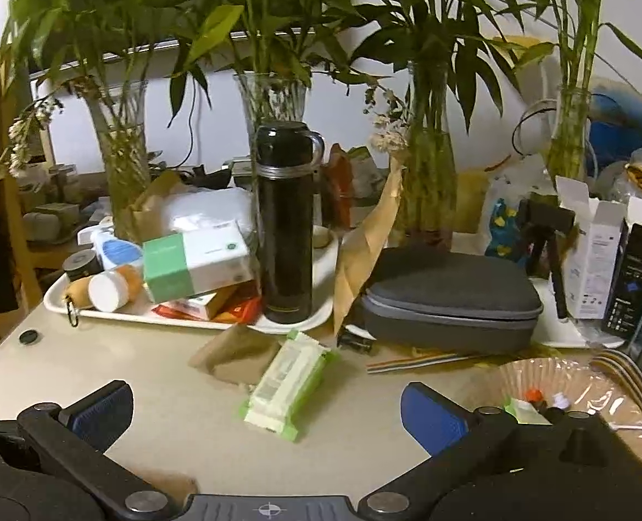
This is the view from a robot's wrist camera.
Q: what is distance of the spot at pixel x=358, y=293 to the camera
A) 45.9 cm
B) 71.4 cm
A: A)
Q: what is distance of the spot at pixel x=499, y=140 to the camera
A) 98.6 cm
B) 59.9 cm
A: A)
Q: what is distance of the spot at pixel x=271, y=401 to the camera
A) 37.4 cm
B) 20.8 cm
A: A)
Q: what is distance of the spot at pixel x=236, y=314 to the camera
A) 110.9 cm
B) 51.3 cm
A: B)
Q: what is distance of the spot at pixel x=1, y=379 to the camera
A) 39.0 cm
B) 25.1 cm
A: A)
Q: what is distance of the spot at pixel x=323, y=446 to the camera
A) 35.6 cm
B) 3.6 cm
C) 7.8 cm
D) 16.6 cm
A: A)
